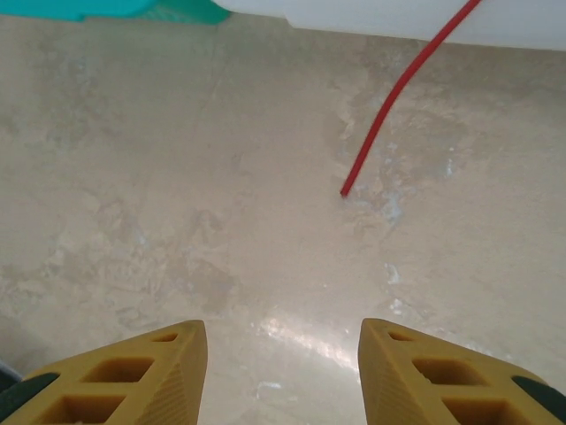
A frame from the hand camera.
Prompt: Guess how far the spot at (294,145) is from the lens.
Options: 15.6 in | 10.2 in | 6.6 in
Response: 10.2 in

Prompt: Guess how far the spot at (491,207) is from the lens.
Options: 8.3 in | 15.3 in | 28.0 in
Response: 8.3 in

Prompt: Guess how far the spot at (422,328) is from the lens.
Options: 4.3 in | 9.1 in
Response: 9.1 in

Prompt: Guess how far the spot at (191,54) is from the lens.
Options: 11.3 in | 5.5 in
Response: 11.3 in

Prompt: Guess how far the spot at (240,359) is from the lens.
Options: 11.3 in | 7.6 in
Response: 11.3 in

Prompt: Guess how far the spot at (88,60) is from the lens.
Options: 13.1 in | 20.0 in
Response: 13.1 in

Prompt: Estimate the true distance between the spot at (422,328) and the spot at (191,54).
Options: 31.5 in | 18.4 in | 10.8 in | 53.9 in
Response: 10.8 in

